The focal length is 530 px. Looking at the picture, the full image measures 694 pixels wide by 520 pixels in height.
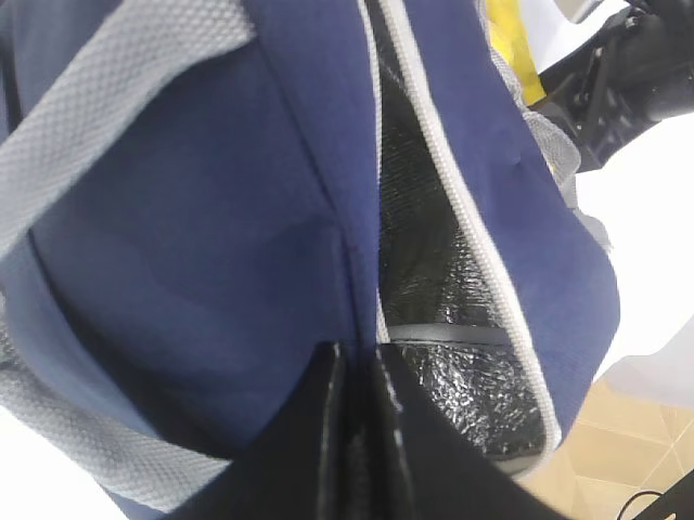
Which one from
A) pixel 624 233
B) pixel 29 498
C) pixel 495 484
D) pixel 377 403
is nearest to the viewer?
pixel 495 484

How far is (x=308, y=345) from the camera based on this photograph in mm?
124

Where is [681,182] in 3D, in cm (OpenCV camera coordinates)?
(33.7, -6.0, 54.3)

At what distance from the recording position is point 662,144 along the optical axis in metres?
0.530

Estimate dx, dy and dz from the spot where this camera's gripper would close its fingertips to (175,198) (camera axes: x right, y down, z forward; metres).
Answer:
(-0.042, -0.042, 0.004)

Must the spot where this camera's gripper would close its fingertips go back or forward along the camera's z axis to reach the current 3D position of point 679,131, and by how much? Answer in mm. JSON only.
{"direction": "forward", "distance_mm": 423}

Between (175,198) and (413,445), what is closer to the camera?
(413,445)

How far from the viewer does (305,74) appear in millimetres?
109

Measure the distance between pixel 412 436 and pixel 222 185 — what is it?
71 mm

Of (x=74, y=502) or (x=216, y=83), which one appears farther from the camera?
(x=74, y=502)

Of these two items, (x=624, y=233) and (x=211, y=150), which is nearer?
(x=211, y=150)

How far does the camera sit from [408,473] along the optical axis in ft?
0.230

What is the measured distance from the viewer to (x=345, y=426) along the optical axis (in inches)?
3.89

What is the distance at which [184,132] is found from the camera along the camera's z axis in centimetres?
12.0

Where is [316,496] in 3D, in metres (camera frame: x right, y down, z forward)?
(-0.004, 0.030, 0.064)

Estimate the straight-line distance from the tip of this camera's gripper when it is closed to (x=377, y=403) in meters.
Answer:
0.026

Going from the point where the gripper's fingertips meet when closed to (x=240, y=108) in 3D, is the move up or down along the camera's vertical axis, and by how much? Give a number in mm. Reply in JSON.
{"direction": "up", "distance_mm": 61}

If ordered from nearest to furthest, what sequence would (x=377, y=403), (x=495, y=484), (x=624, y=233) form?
(x=495, y=484) → (x=377, y=403) → (x=624, y=233)

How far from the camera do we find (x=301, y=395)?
9.2 centimetres

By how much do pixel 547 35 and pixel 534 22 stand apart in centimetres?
1.7

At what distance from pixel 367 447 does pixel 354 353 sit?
0.062 feet

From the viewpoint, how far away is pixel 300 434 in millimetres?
80

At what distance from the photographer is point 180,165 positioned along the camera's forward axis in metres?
0.123

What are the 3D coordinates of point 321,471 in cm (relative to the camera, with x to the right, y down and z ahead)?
(-0.3, 3.0, 7.0)

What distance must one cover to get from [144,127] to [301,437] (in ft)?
0.258
